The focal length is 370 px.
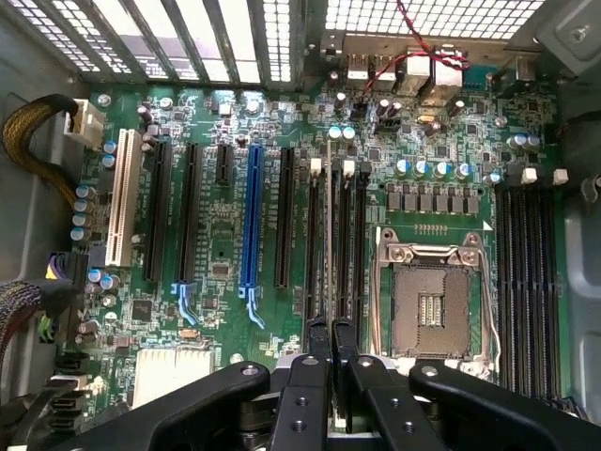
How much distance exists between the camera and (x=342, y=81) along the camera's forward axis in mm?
251

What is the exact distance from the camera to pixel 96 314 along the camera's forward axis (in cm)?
22.9

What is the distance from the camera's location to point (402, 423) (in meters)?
0.077

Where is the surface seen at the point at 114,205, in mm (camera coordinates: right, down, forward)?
(-113, -15, 223)

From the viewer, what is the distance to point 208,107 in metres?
0.248

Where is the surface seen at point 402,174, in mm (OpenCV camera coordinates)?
(67, -36, 242)

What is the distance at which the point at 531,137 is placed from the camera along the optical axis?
0.794 feet

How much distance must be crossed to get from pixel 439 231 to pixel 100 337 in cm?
22.5

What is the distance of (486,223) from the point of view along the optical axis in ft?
0.792

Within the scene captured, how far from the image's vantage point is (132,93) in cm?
24.8

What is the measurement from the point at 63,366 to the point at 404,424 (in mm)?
220

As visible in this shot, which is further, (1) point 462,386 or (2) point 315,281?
(2) point 315,281

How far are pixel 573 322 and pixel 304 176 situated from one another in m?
0.195

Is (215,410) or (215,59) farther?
(215,59)

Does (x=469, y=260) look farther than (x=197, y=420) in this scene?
Yes

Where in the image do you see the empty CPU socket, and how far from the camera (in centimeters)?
(433, 305), 23.3 centimeters

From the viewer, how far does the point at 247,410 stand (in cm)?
9.7

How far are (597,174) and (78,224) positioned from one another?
1.039ft

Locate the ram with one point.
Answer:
(330,235)
